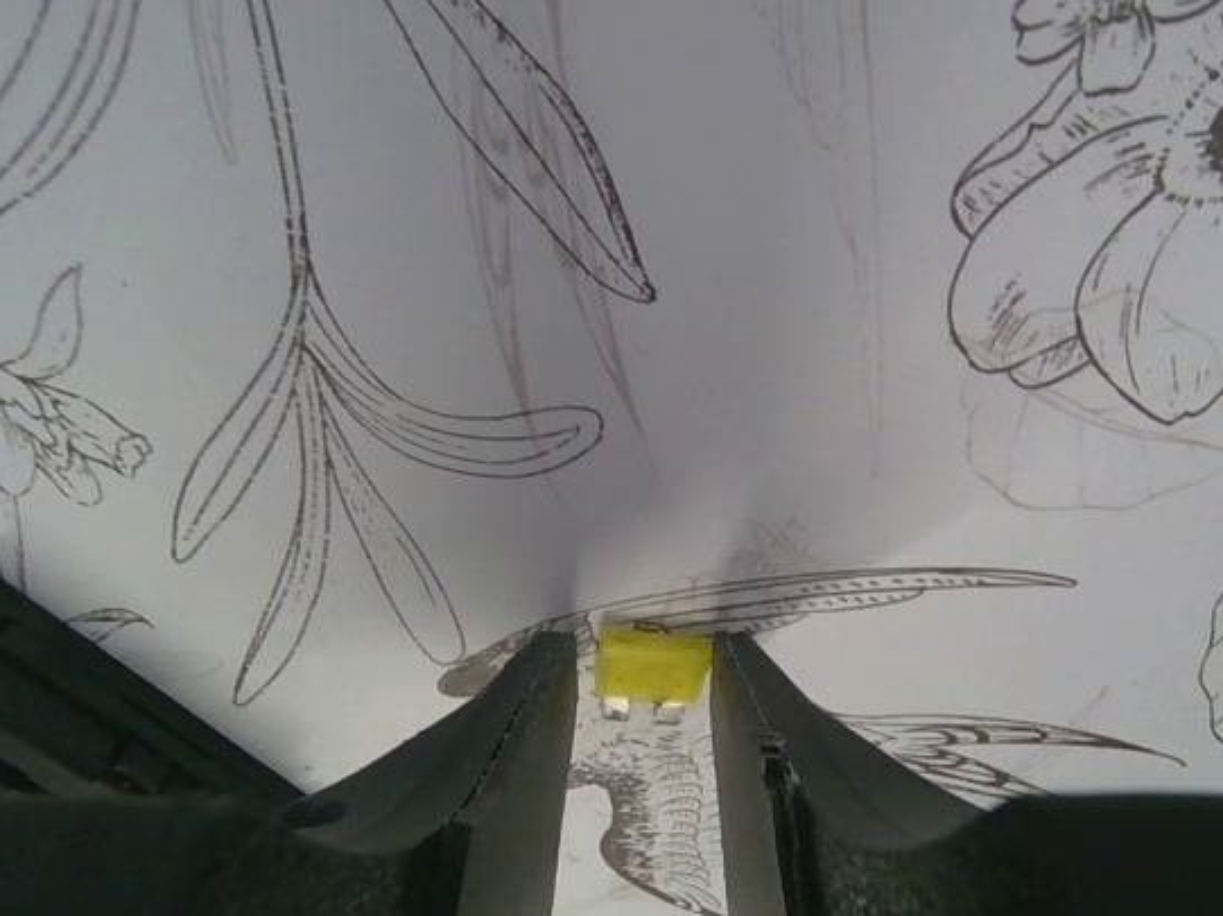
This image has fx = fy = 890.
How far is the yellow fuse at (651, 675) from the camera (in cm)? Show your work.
True span ≈ 1.3 cm
Edge pixels: (649, 702), (656, 632)
Span in the image = √((656 - 649)² + (702 - 632)²) = 70 px
Distance = focal length × true span / span in the image = 890 × 1.3 / 70 = 16.5 cm
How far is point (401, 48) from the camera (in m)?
0.107
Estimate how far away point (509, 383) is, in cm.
12.8
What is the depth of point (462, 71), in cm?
10.8
